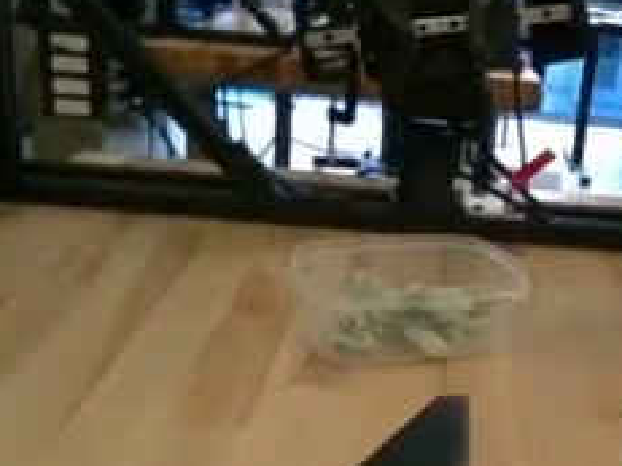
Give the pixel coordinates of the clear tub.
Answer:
[413, 305]

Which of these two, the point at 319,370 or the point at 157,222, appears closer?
the point at 319,370

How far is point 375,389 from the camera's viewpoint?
1.605ft

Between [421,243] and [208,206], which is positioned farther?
[208,206]

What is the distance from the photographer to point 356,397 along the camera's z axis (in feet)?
1.582

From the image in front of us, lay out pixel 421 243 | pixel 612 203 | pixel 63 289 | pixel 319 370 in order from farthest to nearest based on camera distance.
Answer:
1. pixel 612 203
2. pixel 421 243
3. pixel 63 289
4. pixel 319 370

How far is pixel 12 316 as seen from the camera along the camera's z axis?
576 millimetres

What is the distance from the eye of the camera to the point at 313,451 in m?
0.431

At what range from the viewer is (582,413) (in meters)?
0.466

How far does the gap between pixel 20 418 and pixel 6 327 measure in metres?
0.112

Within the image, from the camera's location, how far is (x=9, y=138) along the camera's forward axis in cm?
78.1

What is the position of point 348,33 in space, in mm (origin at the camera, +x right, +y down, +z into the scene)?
(26, -126, 576)

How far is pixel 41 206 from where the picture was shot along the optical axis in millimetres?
794

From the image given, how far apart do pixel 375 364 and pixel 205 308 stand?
131 millimetres

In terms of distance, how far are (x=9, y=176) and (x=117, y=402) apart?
372 mm

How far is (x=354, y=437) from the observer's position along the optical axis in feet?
1.450

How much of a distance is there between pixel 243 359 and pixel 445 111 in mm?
304

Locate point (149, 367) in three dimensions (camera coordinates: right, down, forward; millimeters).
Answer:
(-87, 76, 512)
